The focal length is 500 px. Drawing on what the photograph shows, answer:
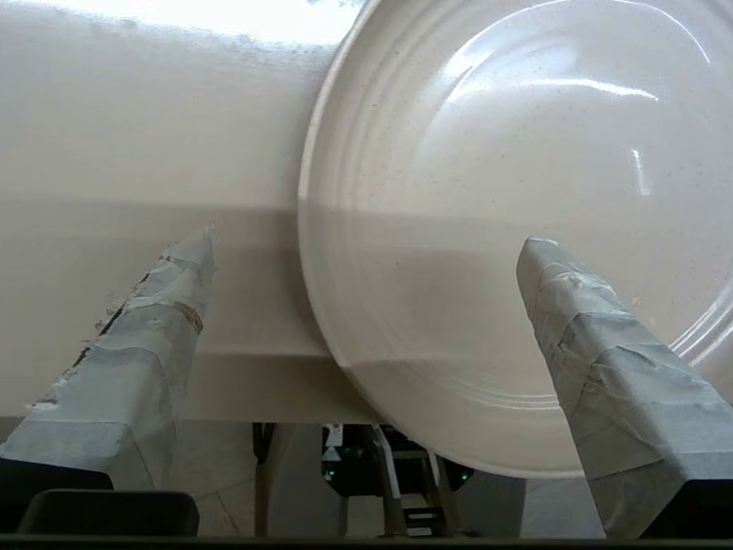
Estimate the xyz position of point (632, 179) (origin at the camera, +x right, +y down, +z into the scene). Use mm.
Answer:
(104, -37, 205)

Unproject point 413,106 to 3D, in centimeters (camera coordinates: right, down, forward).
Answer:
(1.6, -6.0, 18.1)

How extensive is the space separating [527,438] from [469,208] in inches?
3.60

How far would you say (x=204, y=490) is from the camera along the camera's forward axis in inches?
47.67

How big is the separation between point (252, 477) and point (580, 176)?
122.6 cm

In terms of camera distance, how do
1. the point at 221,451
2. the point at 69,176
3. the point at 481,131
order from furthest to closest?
the point at 221,451 > the point at 481,131 > the point at 69,176

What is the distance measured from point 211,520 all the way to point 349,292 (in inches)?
50.64

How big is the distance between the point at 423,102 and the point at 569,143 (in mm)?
60

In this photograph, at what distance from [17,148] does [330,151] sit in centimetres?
10.7

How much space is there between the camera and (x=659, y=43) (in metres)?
0.19

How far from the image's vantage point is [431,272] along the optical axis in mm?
199

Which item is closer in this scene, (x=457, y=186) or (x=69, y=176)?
(x=69, y=176)

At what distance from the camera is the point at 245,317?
18.9 centimetres

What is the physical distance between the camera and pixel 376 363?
0.608 ft

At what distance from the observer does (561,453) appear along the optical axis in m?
0.19

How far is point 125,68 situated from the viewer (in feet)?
0.52

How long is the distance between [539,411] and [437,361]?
0.05 meters

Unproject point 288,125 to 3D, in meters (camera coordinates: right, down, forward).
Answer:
(-0.028, -0.053, 0.174)

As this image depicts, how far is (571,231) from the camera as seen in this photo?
0.674ft

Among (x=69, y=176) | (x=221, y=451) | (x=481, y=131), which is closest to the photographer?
(x=69, y=176)

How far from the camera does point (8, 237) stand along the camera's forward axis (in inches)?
6.49

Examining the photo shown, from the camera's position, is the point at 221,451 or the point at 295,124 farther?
the point at 221,451

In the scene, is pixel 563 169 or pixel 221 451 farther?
pixel 221 451
